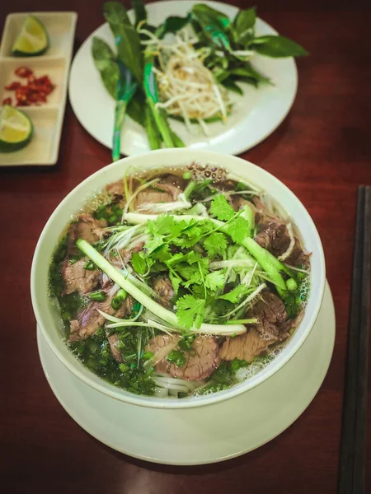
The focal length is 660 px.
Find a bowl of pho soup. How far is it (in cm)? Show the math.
Position in the image: (177, 277)
Edge pixels: (34, 297), (323, 258)
Apparent span = √((323 - 34)² + (297 - 258)²) = 292 px
Physical span ≈ 19.3 cm
Depth = focal length · physical span / apparent span = 660 · 19.3 / 292 = 43.6 cm
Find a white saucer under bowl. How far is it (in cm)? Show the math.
Position in the image: (200, 421)
Edge pixels: (79, 424), (319, 387)
Apparent span = √((319 - 79)² + (424 - 387)²) = 243 px
Physical span ≈ 15.8 cm
Depth = focal length · physical span / apparent span = 660 · 15.8 / 243 = 42.9 cm
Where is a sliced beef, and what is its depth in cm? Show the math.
Position in the image: (194, 356)
Edge pixels: (147, 348), (219, 361)
Apparent span = √((219 - 147)² + (361 - 348)²) = 73 px
Physical span ≈ 4.8 cm
Depth = focal length · physical span / apparent span = 660 · 4.8 / 73 = 43.4 cm
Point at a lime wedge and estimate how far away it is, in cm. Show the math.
Position in the image: (31, 39)
Edge pixels: (24, 56), (39, 20)
Apparent span = √((39 - 24)² + (56 - 20)²) = 39 px
Physical span ≈ 3.8 cm
Depth = focal length · physical span / apparent span = 660 · 3.8 / 39 = 64.3 cm
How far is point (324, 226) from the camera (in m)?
0.542
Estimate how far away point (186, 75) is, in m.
0.634
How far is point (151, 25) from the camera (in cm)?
64.9
